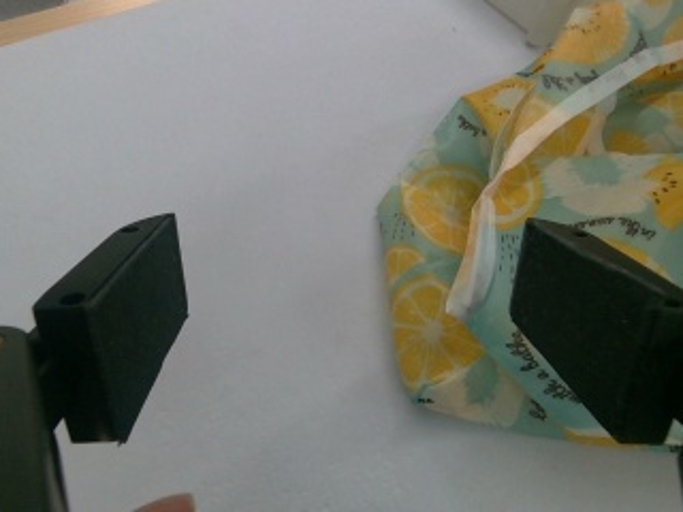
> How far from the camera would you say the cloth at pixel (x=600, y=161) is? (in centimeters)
It's 17.8 centimeters away.
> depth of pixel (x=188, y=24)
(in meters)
About 0.313 meters from the camera.
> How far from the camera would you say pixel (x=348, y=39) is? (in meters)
Maybe 0.315 meters.
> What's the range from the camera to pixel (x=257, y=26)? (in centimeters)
It's roughly 31.7 centimeters from the lens.
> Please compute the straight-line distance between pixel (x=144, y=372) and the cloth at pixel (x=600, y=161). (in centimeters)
About 17.3 centimeters, straight-line.
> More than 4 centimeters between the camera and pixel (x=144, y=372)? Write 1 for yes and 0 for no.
1
